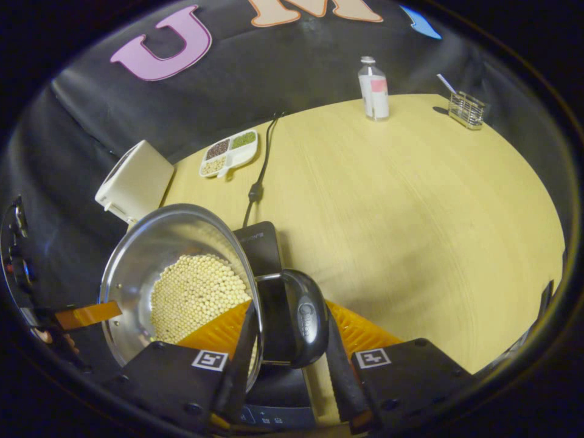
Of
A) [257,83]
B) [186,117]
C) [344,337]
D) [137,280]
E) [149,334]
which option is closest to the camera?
[344,337]

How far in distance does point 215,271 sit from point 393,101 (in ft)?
2.129

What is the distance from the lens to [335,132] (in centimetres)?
39.7

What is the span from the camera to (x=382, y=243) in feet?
0.773

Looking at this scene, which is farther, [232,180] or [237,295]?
[232,180]

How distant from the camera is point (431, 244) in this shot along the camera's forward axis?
210 mm

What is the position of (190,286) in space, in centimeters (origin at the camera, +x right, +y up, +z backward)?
(-13.0, -9.7, -21.3)

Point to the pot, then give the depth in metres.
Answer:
[139, 267], 0.220 metres

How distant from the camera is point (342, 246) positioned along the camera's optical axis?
0.827 feet

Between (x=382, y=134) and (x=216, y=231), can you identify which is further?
(x=382, y=134)

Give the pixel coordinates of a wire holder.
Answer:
(467,109)

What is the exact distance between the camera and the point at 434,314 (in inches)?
6.33

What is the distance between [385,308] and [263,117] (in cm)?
60.7

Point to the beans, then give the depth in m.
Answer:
(193, 292), 0.207 m

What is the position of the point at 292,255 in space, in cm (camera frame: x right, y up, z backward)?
(0.1, -5.7, -26.8)

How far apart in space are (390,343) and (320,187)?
0.921 ft

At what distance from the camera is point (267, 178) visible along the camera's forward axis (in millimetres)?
370

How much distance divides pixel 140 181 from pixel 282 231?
384 mm

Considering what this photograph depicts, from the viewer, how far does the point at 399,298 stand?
0.621 feet

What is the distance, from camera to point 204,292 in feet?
0.667

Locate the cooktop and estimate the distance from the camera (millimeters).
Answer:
[260,243], 225 millimeters

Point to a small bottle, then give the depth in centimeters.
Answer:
[373, 88], 30.0 centimeters
